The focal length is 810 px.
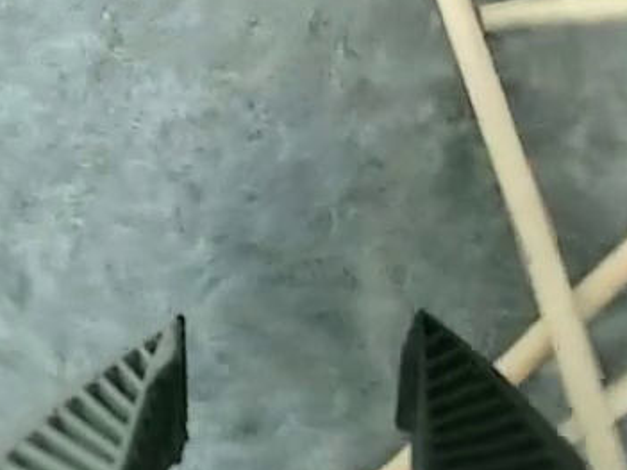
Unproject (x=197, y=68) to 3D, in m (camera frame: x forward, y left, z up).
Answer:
(0.160, 0.023, 0.033)

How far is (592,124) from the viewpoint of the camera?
0.541 feet

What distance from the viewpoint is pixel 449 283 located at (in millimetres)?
167

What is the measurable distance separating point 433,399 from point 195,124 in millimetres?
79

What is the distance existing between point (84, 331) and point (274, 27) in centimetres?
7.3

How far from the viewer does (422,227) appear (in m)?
0.17

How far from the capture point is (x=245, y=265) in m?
0.17

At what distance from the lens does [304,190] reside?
164 millimetres

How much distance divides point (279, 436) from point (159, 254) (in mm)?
45

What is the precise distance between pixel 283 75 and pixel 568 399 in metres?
0.08

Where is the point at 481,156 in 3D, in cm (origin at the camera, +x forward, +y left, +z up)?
(16.5, -3.4, 1.6)

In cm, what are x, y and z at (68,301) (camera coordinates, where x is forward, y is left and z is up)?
(16.4, 5.0, -1.4)

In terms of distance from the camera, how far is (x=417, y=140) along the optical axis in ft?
0.54

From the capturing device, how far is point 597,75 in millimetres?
164

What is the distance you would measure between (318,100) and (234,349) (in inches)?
2.10

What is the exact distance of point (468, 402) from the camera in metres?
0.10

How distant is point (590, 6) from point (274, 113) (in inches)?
2.55

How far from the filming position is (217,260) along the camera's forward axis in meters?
0.16
